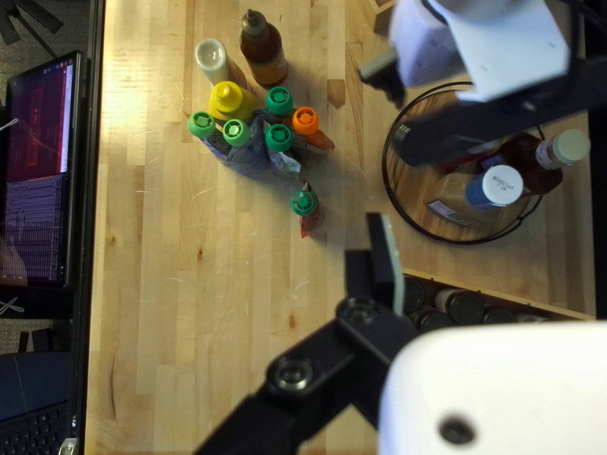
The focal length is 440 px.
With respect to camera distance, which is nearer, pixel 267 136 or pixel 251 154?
pixel 267 136

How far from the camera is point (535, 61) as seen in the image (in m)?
0.266

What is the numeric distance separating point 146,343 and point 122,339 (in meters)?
0.037

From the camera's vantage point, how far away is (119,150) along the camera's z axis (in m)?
0.706

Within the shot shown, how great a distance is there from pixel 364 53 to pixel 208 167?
0.305 meters

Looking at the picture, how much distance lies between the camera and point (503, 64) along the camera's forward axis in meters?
0.268

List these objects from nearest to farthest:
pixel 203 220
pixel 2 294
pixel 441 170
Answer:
pixel 441 170 → pixel 203 220 → pixel 2 294

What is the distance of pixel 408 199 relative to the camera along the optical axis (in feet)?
2.143

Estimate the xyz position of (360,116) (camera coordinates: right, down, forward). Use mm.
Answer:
(90, -174, 687)

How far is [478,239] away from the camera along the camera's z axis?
64.2 cm

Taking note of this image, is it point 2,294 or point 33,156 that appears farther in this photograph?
point 2,294

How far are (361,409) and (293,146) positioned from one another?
532 millimetres

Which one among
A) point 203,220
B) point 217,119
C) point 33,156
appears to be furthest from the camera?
point 33,156

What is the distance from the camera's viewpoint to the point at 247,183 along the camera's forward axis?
691 millimetres

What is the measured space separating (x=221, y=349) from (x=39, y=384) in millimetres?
457

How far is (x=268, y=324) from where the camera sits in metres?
0.676

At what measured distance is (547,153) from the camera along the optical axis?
0.468 meters

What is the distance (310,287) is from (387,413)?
0.597m

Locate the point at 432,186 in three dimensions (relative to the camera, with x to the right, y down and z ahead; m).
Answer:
(0.191, -0.060, 0.642)

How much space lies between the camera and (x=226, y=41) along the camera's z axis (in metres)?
0.707

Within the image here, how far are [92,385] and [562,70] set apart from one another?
71.7 centimetres

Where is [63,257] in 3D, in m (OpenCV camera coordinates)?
(-0.357, 0.044, 0.687)

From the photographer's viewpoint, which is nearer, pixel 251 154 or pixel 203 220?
pixel 251 154
